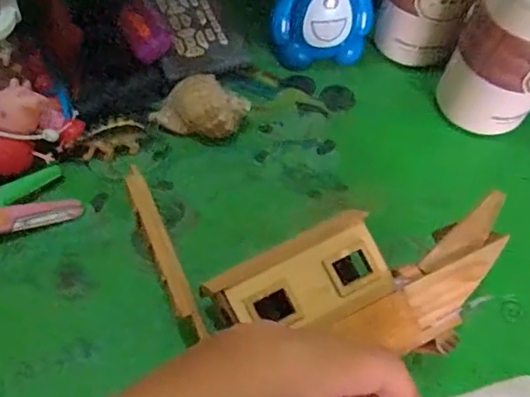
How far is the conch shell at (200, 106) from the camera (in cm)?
46.3
